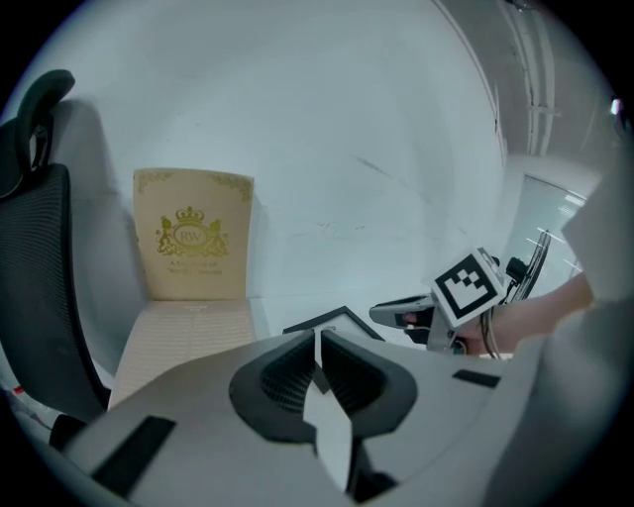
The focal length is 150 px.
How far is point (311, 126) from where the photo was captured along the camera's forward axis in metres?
0.200

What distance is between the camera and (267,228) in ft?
0.810

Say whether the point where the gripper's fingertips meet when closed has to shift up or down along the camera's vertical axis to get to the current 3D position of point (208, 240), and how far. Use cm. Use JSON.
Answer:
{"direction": "up", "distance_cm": 7.2}

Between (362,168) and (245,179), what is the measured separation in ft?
0.732

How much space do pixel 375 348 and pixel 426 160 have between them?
498 millimetres

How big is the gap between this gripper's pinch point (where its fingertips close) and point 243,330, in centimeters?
13.8

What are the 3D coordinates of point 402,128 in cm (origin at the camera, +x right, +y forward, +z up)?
(20.2, 25.9, 29.6)

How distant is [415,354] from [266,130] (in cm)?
29.4

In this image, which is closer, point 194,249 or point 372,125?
point 194,249

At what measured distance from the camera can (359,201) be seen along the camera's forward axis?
299 mm

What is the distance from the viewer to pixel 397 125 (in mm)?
252

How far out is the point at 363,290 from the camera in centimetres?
42.6

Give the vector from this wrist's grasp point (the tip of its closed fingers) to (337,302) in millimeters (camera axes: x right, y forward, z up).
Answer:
(42, 240, -64)

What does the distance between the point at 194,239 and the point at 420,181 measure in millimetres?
525

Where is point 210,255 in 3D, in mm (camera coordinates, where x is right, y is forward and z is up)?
(-145, 180, -3)

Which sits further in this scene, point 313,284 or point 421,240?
point 421,240

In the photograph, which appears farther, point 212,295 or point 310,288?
point 310,288

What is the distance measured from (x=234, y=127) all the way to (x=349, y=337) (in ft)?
0.932

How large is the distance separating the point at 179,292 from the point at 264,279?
0.152m

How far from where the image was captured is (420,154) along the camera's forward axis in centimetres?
31.2

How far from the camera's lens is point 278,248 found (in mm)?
271

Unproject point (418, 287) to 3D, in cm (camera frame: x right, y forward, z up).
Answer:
(43.6, 56.0, -14.4)

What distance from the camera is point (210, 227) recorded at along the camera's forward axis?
0.544 feet

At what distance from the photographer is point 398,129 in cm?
25.7

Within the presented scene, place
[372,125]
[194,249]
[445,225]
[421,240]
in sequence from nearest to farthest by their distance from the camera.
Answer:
1. [194,249]
2. [372,125]
3. [421,240]
4. [445,225]

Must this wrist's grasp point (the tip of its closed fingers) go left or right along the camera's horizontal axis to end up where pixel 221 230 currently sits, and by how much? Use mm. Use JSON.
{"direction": "left", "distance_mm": 132}

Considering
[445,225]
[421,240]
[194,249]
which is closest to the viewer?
[194,249]
